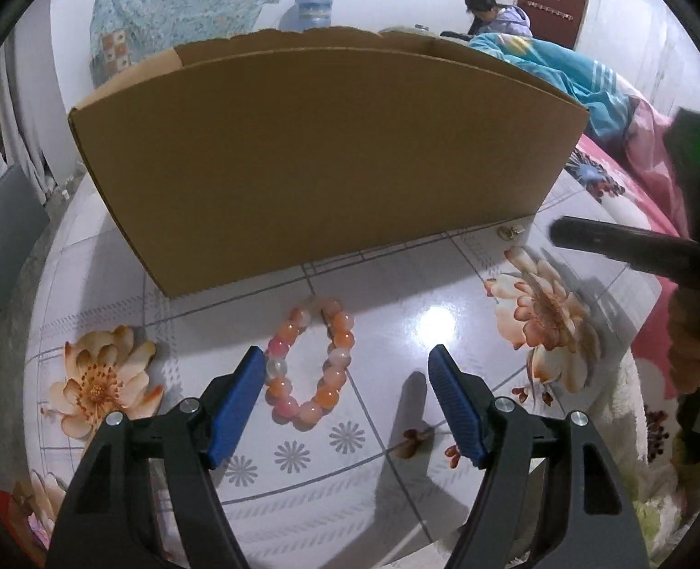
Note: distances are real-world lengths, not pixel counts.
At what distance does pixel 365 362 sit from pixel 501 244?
136 millimetres

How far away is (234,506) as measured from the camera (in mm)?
83

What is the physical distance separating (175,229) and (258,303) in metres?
0.06

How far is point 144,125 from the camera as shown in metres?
0.06

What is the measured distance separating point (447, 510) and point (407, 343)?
0.284 ft

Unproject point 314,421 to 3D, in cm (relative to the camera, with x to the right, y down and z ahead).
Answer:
(-1.5, 5.9, 11.1)

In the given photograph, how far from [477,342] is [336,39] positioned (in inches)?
12.06

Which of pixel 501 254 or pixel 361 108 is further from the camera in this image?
pixel 501 254

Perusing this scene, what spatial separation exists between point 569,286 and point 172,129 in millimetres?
254

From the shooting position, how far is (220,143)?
0.08 meters

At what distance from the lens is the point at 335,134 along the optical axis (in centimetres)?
9.5

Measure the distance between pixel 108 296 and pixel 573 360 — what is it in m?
0.30

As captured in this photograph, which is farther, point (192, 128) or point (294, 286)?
point (294, 286)

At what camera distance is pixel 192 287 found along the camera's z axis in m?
0.14

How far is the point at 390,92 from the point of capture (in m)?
0.09

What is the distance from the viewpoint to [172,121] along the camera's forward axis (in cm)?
6.6

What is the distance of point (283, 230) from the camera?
0.423 ft

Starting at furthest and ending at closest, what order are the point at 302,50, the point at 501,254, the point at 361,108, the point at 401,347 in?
1. the point at 501,254
2. the point at 401,347
3. the point at 361,108
4. the point at 302,50

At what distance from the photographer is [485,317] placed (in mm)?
148

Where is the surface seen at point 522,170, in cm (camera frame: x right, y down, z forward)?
(11.6, -7.6, 15.1)

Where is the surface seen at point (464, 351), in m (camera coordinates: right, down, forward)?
(0.060, 0.035, 0.135)

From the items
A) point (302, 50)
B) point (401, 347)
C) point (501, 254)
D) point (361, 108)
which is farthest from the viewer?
point (501, 254)
